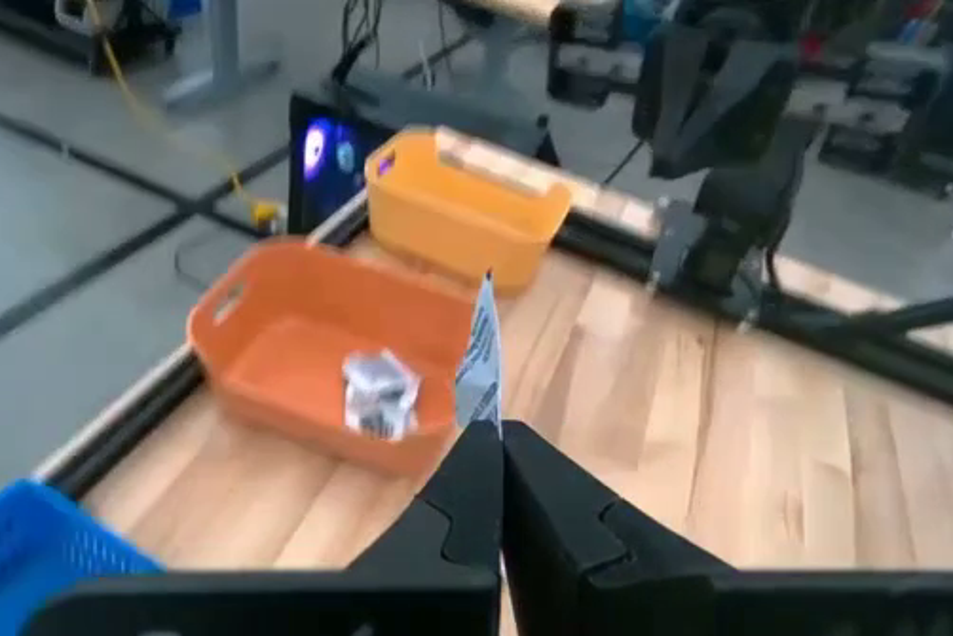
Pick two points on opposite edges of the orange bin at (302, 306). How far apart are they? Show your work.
Actual span ~ 15.4 cm
Edge pixels: (298, 439), (360, 260)
Apparent span = sqrt((360 - 298)**2 + (439 - 260)**2) = 189 px
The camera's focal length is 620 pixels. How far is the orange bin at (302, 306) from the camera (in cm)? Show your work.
Depth = focal length * actual span / apparent span = 620 * 15.4 / 189 = 50.5 cm
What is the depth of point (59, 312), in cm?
160.9
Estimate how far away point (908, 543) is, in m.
0.497
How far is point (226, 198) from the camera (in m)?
2.121
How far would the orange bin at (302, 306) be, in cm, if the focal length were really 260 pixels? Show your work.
Depth = focal length * actual span / apparent span = 260 * 15.4 / 189 = 21.2 cm
